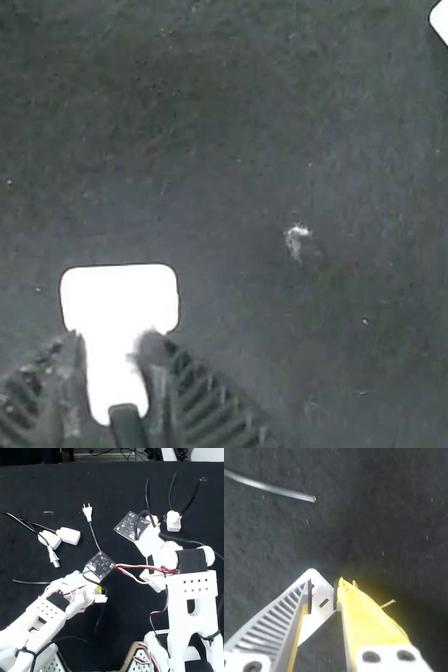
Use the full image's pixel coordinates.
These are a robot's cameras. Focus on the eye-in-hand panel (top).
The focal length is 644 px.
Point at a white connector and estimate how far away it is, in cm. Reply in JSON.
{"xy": [120, 303], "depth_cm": 13.8}
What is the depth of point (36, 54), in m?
0.218
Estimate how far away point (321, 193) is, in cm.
24.7
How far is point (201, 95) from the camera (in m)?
0.230
